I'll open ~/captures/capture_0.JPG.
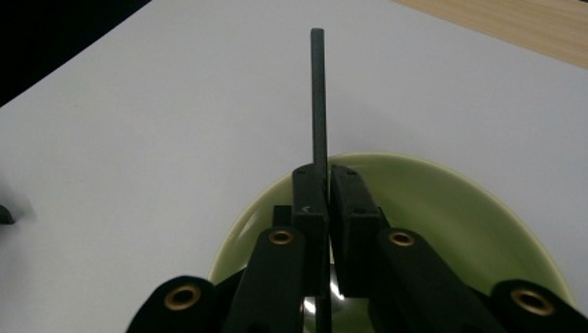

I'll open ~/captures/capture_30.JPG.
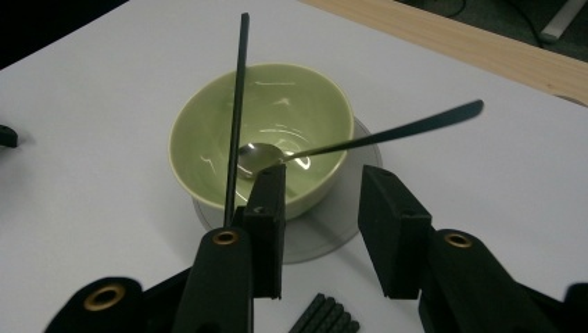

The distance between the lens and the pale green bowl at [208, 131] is two hundred thirty-three millimetres.
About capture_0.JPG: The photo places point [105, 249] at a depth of two hundred ten millimetres.
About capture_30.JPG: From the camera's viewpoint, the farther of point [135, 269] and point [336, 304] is point [135, 269].
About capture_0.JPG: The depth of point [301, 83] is two hundred forty-six millimetres.
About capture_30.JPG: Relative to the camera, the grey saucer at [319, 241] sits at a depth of two hundred twenty millimetres.
